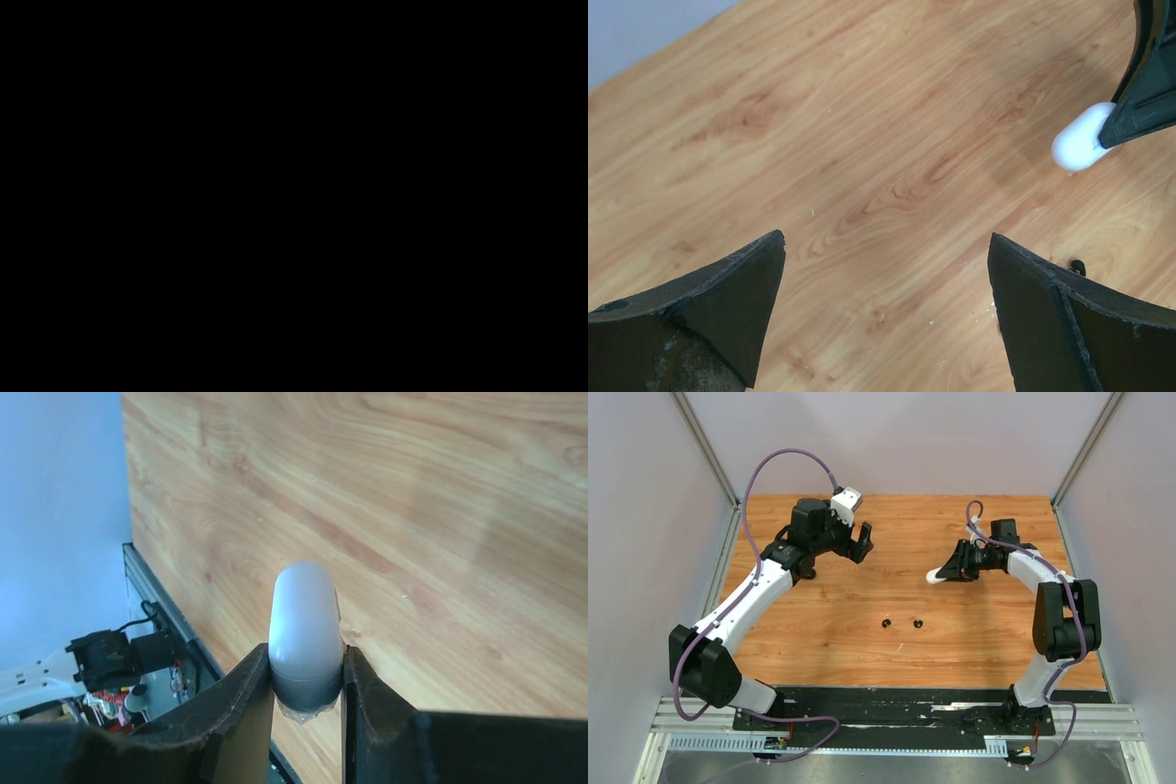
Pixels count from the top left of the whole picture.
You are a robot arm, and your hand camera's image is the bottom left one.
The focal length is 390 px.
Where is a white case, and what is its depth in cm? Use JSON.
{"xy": [305, 619], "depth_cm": 12.2}
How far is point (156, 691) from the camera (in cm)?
88.0
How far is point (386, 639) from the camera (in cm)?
26.3
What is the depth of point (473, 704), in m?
0.219
